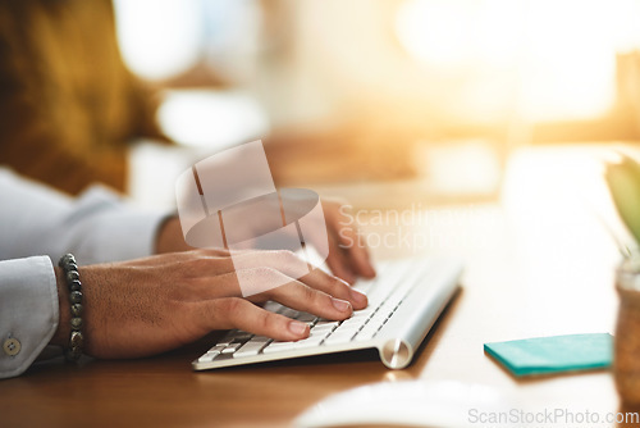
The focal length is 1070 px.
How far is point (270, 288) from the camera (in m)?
0.722
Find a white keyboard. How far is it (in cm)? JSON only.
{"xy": [366, 327], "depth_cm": 68.7}
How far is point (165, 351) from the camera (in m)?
0.727
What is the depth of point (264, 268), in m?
0.731
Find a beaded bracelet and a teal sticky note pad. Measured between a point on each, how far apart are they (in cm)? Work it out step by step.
Beaded bracelet: pixel (74, 306), depth ≈ 71.8 cm
Teal sticky note pad: pixel (553, 354), depth ≈ 64.9 cm
Offset in the image plane ≈ 30.8 cm
Depth offset = 71.8 - 64.9 = 6.9 cm
Straight-line distance = sqrt(offset in the image plane^2 + depth offset^2) = sqrt(30.8^2 + 6.9^2) = 31.6 cm
